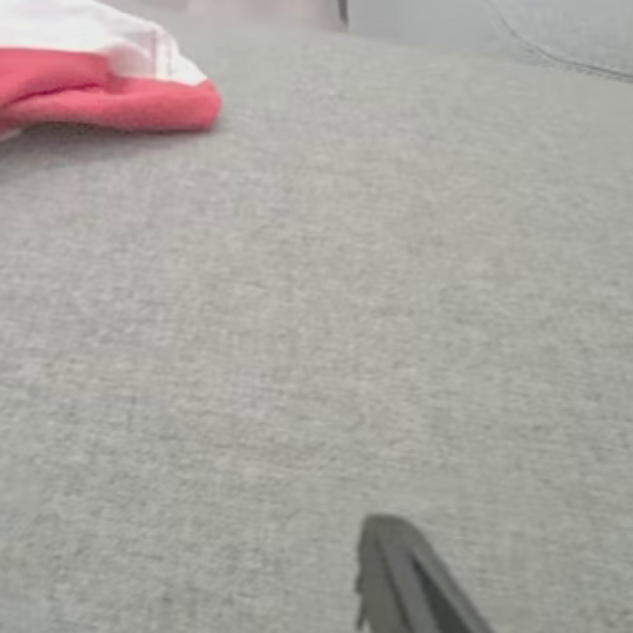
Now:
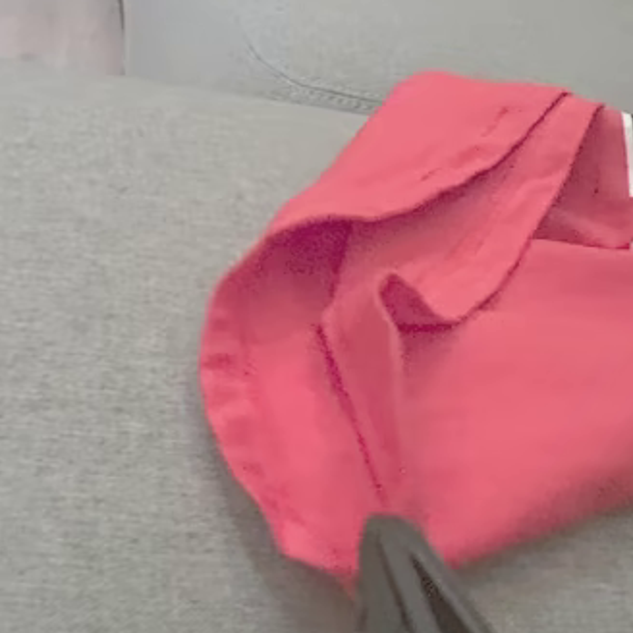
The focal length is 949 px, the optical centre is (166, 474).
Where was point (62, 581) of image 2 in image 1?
[427, 454]
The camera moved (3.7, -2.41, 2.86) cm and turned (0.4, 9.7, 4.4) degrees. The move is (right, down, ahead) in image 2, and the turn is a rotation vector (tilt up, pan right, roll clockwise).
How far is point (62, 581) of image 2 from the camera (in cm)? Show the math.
In image 1: (427, 454)
Lens distortion: small
Corrected for the turn = (427, 454) rotated by (-0.4, -9.7, -4.4) degrees = (259, 448)
Disparity in x = 259 − 62 = 197 px
Pixels from centre = 259 − 166 = 93 px
Depth = (focal length × move right − pixels from centre × move ahead) / disparity = (949 × 3.7 − 93 × 2.86) / 197 = (3511.3 − 265.98) / 197 = 3245.32 / 197 = 16.5 cm
